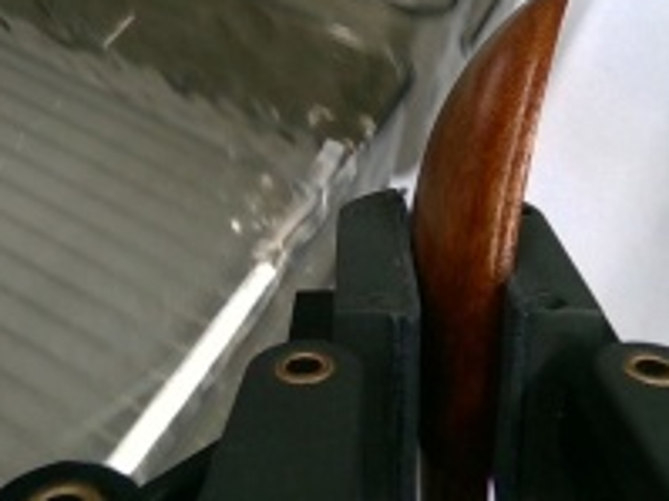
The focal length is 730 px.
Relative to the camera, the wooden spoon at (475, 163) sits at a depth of 8.2 centimetres.
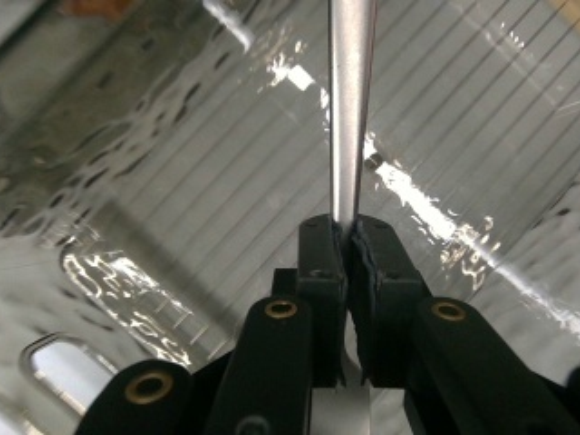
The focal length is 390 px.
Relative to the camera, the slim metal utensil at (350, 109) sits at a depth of 8.2 centimetres.
